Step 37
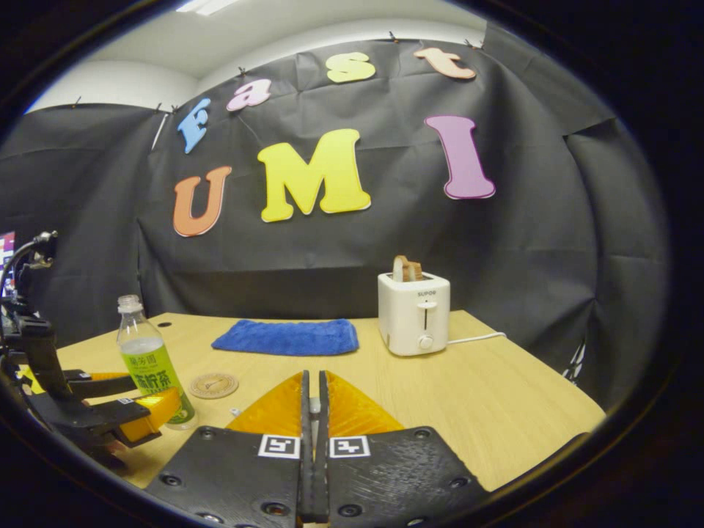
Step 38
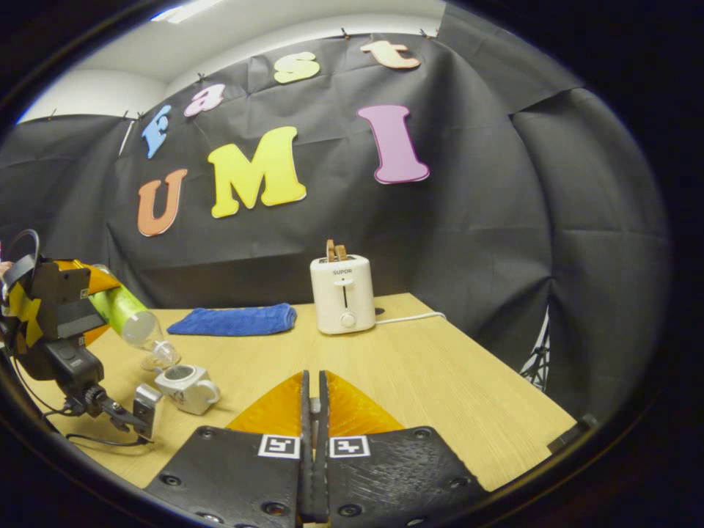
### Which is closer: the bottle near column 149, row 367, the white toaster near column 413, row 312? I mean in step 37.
bottle

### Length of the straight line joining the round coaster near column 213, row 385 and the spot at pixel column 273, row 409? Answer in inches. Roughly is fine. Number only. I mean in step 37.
13

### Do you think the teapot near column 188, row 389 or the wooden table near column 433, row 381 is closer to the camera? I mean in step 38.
teapot

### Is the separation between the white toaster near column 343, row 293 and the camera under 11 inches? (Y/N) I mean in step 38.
N

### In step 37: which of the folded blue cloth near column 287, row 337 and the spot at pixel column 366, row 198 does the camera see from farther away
spot at pixel column 366, row 198

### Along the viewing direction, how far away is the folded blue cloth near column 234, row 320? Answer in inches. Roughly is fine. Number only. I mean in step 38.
21

